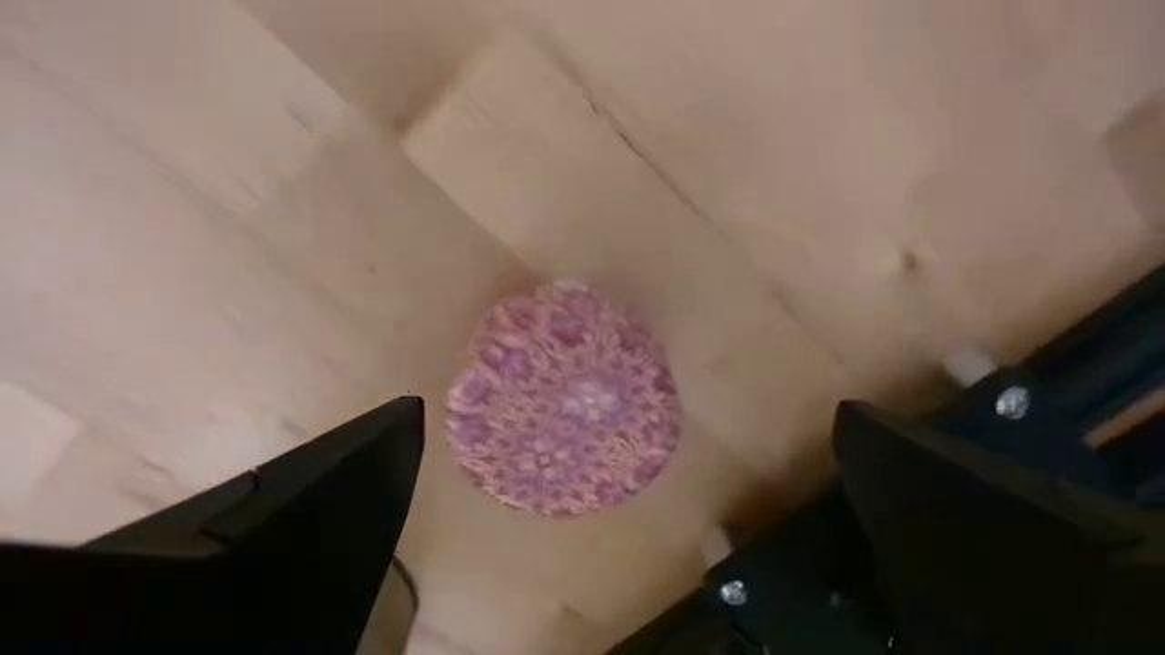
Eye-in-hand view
**What's the distance from my viewpoint to the pink cup?
1: 14.6 cm 2: 9.2 cm 3: 23.1 cm**
1

**How far should the jaws open to grab the pink cup?
1: 3.1 cm 2: 18.1 cm 3: 5.6 cm 4: 10.1 cm**
3

